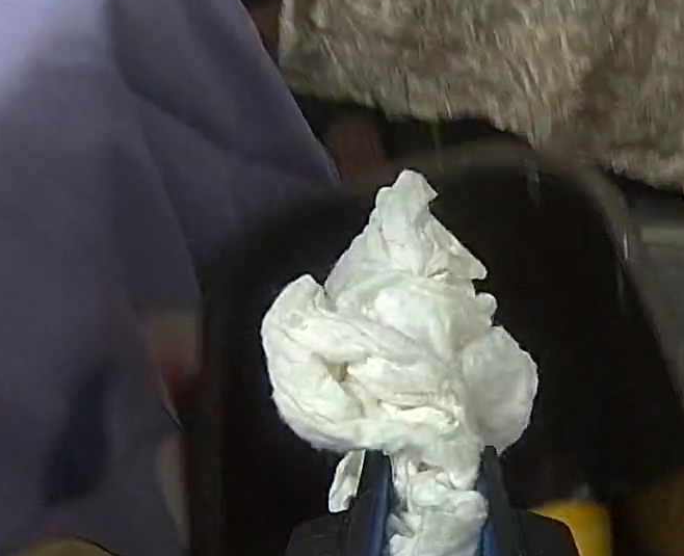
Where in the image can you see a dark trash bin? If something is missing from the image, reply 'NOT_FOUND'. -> [573, 280]
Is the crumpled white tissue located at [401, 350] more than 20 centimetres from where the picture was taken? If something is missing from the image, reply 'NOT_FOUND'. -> nope
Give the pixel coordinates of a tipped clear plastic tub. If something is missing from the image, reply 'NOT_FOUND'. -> NOT_FOUND
